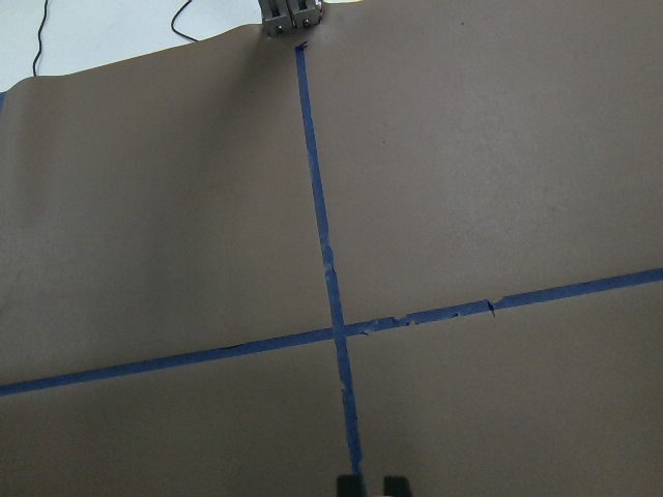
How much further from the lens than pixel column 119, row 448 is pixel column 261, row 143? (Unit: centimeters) 11.4 centimeters
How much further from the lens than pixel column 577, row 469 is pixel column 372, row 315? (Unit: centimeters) 7.5 centimeters
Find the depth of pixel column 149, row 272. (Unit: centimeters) 46.8 centimeters
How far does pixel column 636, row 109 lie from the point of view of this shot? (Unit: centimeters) 44.7 centimeters
